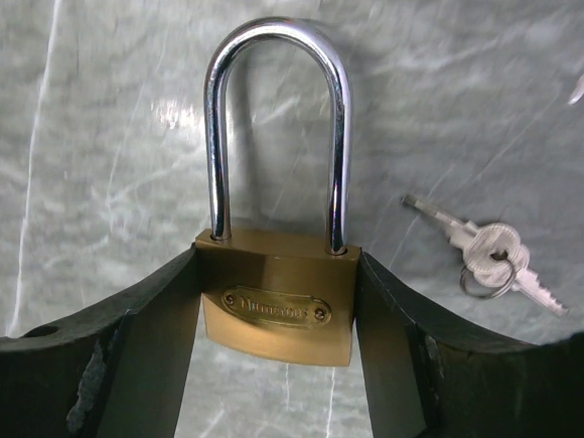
### Estimate, in the real 3D scene, the distance from point [275, 375] to the grey marble bench @ [113, 121]. Give it in meters.
Around 0.140 metres.

### Estimate, in the real 3D scene, the distance from point [330, 203] to point [229, 109]. Give it in meters.
Around 0.048 metres.

### Estimate, in the real 3D scene, the distance from point [185, 365] to point [167, 47]. Give it in meters.
Around 0.103 metres.

### Estimate, in the real 3D scene, the distance from point [142, 405] to point [34, 20]. Give it in meters.
Around 0.128 metres.

### what depth is point [142, 405] at
Give it in meters.
Around 0.092 metres.

### What's the camera's distance to the grey marble bench @ [113, 121], in meters?
Around 0.145 metres.

### How far away from the viewer does point [167, 47] sit, in meters?
Around 0.128 metres.

### From the camera, how far is point [330, 203], in meters?
Around 0.124 metres.

